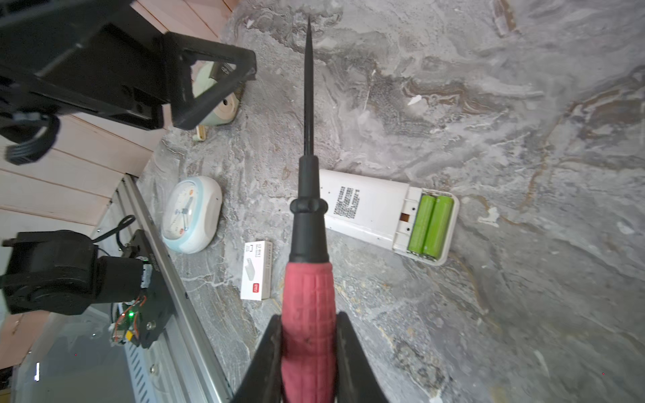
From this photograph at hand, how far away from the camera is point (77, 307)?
275 millimetres

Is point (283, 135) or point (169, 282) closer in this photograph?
point (283, 135)

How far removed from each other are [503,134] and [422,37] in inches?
5.03

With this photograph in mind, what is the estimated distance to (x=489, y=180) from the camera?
0.17 metres

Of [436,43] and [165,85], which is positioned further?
[436,43]

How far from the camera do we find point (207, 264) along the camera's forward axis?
0.31 metres

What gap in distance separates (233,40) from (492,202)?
507 millimetres

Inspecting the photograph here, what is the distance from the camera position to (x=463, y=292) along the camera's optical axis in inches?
6.23

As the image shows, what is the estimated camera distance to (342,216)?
0.20 m

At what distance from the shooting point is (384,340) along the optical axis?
175 mm

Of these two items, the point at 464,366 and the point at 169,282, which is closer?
the point at 464,366

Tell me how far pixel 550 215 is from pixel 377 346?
0.478ft

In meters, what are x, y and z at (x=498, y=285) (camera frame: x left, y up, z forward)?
(-0.128, -0.055, 0.150)

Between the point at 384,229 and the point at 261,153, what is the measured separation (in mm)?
199

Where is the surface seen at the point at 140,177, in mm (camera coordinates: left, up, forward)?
(375, 42, 511)

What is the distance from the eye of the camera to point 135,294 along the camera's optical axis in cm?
33.6

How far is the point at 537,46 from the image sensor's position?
176 mm

